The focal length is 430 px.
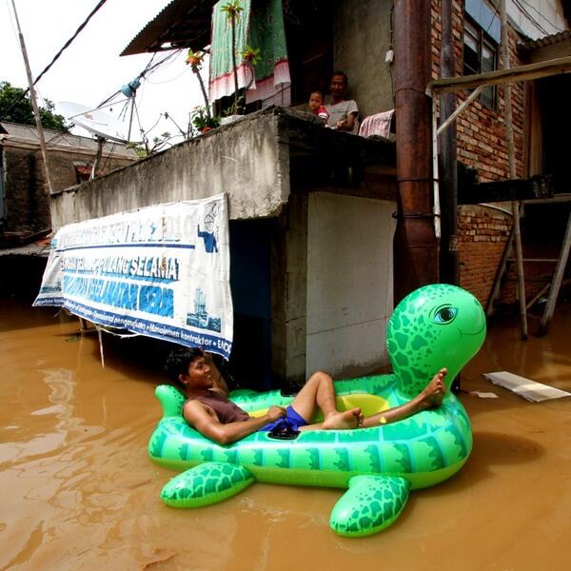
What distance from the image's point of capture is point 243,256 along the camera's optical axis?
17.0 feet

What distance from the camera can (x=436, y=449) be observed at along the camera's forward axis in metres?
2.99

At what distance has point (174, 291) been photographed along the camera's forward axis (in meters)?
4.82

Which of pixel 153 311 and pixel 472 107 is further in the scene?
pixel 472 107

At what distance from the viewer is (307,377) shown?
16.2ft

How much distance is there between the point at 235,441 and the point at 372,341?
307 cm

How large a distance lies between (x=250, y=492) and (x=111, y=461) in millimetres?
1435

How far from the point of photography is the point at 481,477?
10.9 ft

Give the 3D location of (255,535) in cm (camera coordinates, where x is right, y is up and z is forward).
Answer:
(-19, -161, 277)

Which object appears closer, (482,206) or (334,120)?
(334,120)

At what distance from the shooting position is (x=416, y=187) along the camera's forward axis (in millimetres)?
4051

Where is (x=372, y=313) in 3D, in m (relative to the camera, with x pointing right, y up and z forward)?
(1.19, -0.38, 5.86)

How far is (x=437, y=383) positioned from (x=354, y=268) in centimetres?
257

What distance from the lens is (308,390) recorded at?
3742mm

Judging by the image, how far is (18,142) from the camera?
1639cm

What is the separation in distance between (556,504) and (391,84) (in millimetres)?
5010

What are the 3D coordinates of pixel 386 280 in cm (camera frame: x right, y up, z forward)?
(144, 7, 608)

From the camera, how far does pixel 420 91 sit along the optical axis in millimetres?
4086

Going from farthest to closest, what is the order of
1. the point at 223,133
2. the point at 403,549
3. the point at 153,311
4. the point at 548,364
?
the point at 548,364
the point at 153,311
the point at 223,133
the point at 403,549

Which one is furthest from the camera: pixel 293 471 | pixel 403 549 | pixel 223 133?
pixel 223 133

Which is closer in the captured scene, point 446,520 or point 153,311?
point 446,520

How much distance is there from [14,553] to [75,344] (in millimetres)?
6394

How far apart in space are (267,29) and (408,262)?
4049 millimetres
